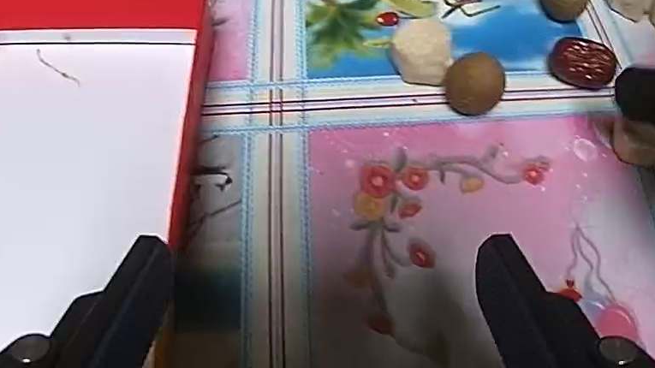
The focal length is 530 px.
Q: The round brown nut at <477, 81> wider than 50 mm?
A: nope
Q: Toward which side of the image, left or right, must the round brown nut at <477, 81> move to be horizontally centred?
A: left
